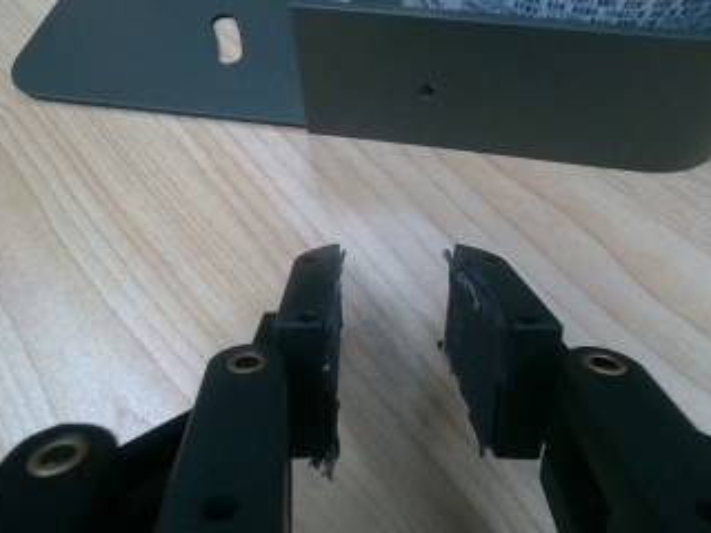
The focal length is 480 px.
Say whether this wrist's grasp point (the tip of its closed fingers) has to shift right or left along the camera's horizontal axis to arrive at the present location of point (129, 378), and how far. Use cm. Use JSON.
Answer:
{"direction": "left", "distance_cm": 5.9}

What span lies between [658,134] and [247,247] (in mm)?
107

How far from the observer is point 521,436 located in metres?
0.075

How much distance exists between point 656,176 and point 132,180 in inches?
5.72

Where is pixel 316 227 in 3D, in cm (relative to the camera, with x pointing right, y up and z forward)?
(-1.0, 1.0, 12.7)

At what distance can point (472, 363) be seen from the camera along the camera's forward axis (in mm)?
84

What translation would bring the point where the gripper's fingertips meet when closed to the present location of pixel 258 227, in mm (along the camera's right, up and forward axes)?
(-33, 17, 15)

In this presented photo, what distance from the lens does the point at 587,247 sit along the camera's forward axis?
0.122m

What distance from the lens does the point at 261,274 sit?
0.121m

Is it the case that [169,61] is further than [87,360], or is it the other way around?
[169,61]

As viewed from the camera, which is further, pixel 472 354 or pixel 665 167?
pixel 665 167

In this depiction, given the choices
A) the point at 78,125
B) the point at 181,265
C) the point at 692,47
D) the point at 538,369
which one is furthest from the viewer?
the point at 78,125

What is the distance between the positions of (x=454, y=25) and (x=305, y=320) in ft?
0.246

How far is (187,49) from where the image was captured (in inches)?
6.20

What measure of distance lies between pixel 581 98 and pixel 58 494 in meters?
0.124

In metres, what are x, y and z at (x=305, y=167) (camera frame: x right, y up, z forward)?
(-0.014, 0.028, 0.136)

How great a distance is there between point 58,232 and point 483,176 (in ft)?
0.380

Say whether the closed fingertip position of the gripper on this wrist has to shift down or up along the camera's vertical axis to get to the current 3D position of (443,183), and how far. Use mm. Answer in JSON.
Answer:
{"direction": "up", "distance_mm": 29}

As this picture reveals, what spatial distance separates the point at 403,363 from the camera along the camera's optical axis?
0.110 metres

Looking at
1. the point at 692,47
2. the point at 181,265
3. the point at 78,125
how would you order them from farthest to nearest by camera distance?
the point at 78,125 → the point at 181,265 → the point at 692,47

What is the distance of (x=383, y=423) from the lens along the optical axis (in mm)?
104

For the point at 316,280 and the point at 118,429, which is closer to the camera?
the point at 316,280

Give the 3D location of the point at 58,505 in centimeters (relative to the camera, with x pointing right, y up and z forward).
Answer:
(-2.8, -2.2, 4.4)

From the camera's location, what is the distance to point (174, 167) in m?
0.137

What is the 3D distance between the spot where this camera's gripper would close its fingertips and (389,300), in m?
0.005

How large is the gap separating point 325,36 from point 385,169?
3.9 centimetres

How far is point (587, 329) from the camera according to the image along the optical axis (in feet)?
0.369
